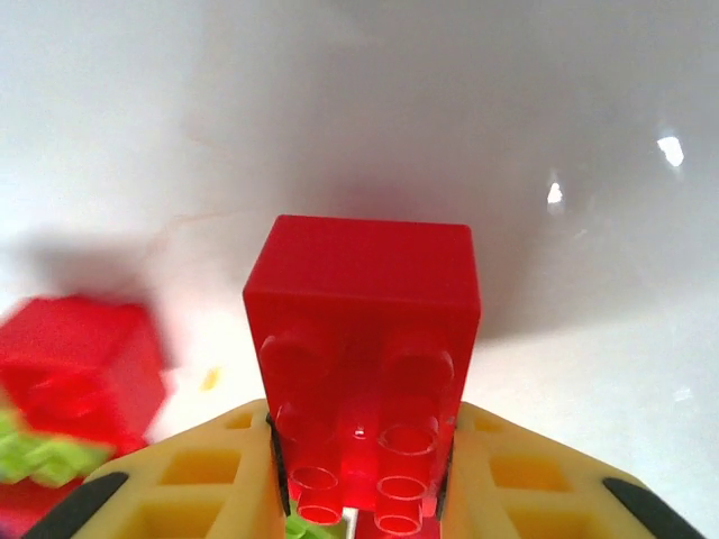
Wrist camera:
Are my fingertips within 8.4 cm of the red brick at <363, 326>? yes
